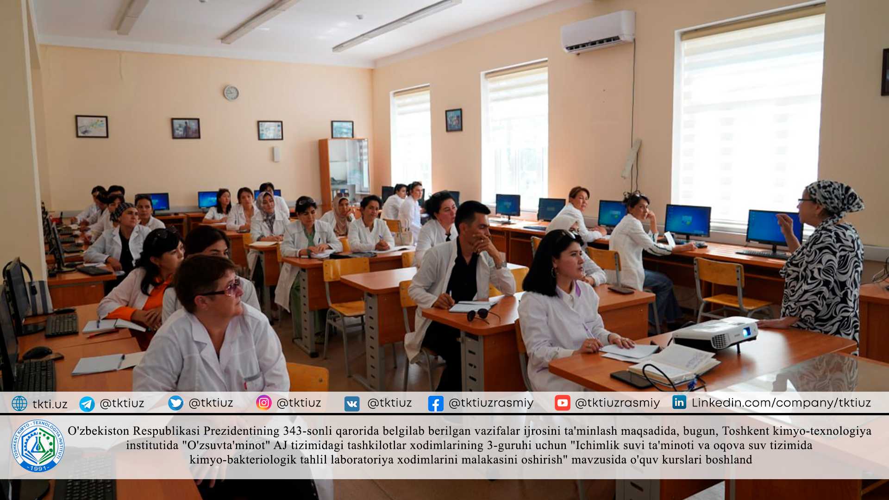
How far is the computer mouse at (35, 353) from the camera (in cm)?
264.1
